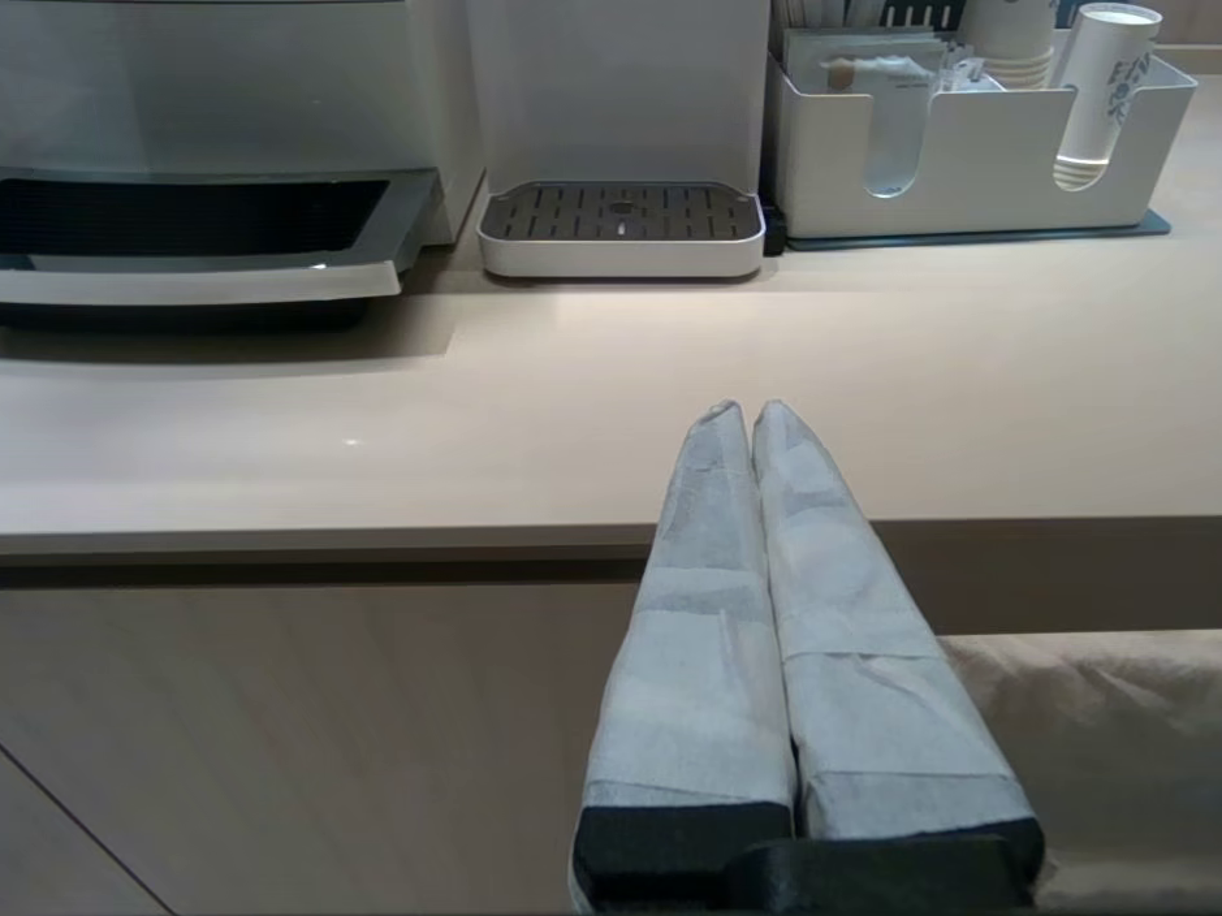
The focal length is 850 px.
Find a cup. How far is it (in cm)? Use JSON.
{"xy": [1100, 63], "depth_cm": 55.4}
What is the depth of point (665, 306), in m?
0.538
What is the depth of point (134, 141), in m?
0.520
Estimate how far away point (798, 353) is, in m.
0.500
